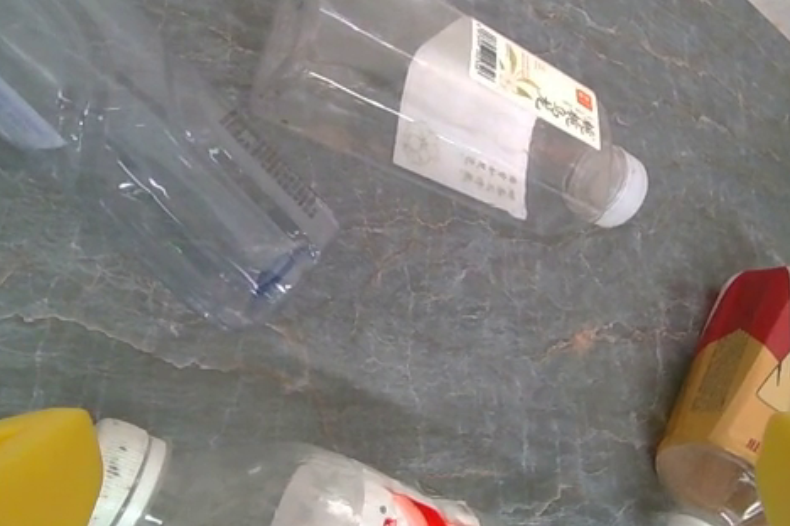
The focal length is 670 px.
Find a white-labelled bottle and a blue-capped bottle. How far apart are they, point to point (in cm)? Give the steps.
White-labelled bottle: at (377, 69), depth ≈ 24.7 cm
Blue-capped bottle: at (0, 9), depth ≈ 17.8 cm
Difference across the image ≈ 9.8 cm
Depth difference = 24.7 - 17.8 = 6.9 cm
Straight-line distance = √(difference across the image² + depth difference²) = √(9.8² + 6.9²) = 12.0 cm
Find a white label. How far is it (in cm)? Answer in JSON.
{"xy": [500, 64], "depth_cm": 28.0}
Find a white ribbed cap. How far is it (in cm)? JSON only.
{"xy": [132, 456], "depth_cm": 17.4}
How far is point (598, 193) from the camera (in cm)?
31.3
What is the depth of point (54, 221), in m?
0.216
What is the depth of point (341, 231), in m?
0.276
